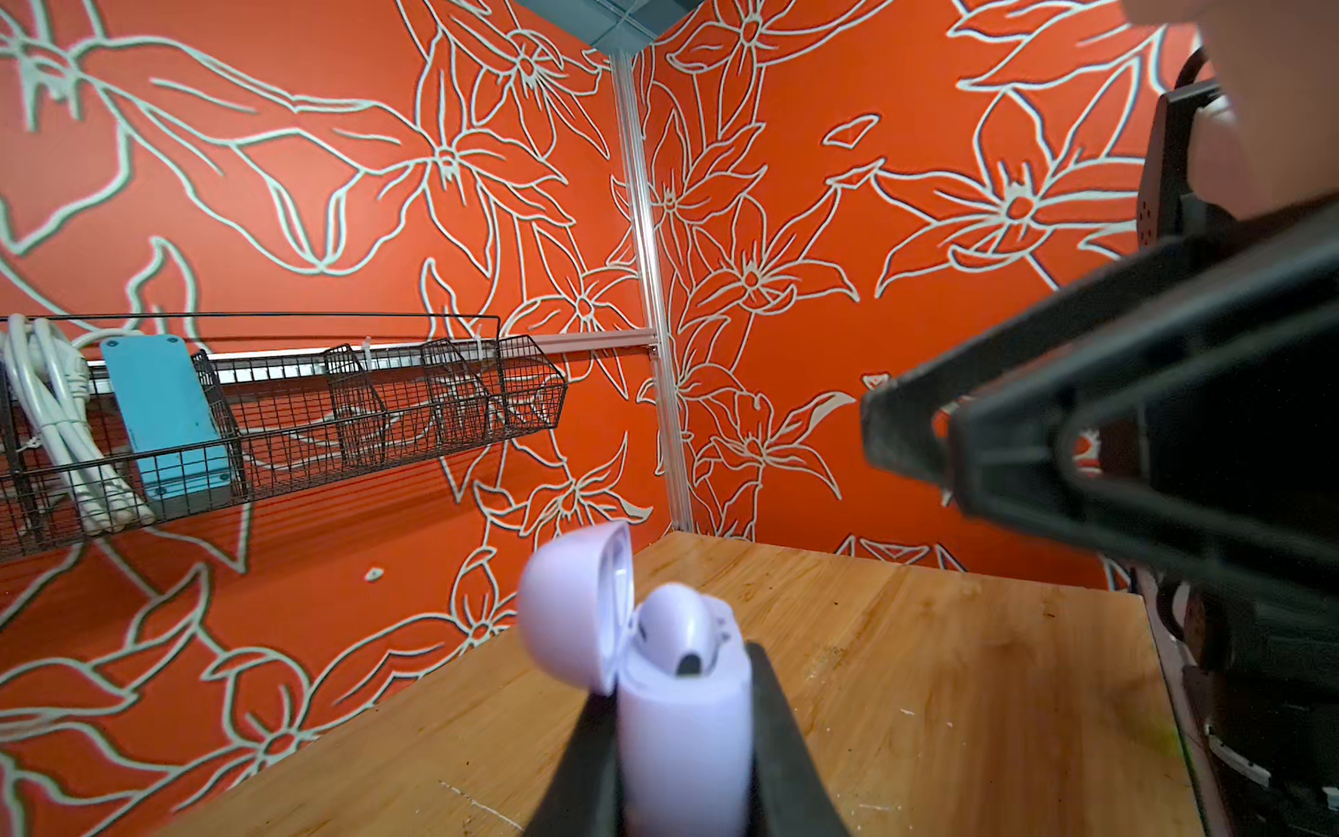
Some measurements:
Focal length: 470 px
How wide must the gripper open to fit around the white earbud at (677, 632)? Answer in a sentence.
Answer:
To grasp the white earbud at (677, 632), the gripper must open about 13 mm.
